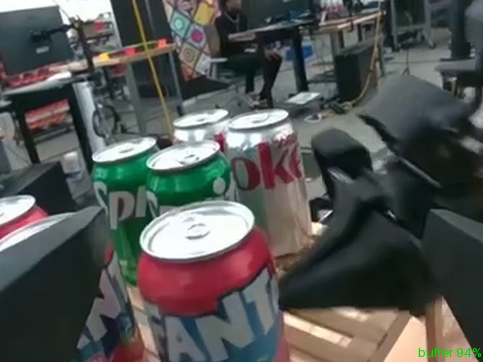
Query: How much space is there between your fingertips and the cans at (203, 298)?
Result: 7.3 cm
